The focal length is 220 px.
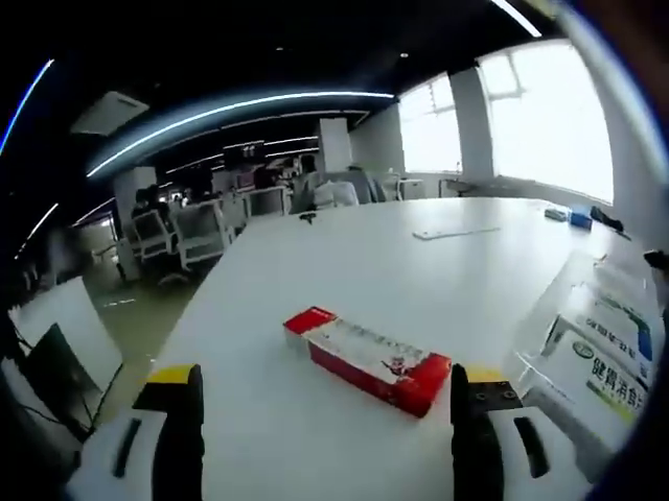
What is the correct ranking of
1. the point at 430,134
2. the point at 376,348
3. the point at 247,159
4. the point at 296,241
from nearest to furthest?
1. the point at 376,348
2. the point at 296,241
3. the point at 247,159
4. the point at 430,134

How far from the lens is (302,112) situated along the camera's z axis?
4390 millimetres

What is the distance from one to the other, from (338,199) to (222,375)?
1.229 meters

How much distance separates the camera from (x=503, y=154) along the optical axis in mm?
1942

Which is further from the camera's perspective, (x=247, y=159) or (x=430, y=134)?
(x=430, y=134)

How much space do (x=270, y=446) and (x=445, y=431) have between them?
11.4 cm

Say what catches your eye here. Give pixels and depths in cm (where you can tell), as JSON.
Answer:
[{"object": "long white table", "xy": [345, 261], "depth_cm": 38.9}, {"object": "flat red-and-white medicine box", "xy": [366, 358], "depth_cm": 14.8}, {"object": "clear plastic storage bin", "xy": [591, 350]}]

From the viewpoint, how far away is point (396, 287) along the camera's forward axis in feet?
0.924

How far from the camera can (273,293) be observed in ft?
1.009

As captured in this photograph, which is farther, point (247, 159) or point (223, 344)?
point (247, 159)

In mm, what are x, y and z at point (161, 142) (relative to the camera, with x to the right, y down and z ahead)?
(-3897, -2853, 3358)

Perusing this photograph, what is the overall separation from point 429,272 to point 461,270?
5.5 cm

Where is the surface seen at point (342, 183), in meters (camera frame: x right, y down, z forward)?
(0.073, -0.537, 1.359)

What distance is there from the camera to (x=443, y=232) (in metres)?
0.491

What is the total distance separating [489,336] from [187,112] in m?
4.537

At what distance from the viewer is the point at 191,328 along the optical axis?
23.8cm

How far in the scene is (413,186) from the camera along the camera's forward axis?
3.251m

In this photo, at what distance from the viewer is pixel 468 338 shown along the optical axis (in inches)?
6.76
